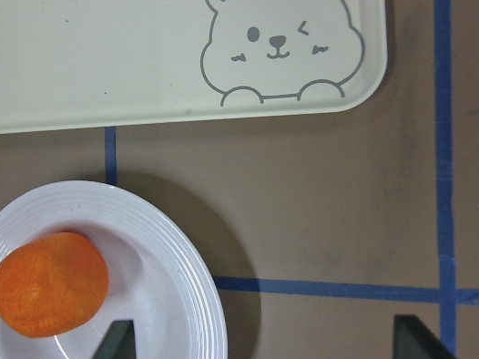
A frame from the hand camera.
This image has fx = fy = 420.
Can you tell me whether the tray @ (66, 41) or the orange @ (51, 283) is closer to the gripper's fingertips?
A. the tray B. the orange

B

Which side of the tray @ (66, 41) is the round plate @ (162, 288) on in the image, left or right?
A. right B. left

A

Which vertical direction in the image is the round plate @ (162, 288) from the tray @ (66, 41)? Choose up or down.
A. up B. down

B

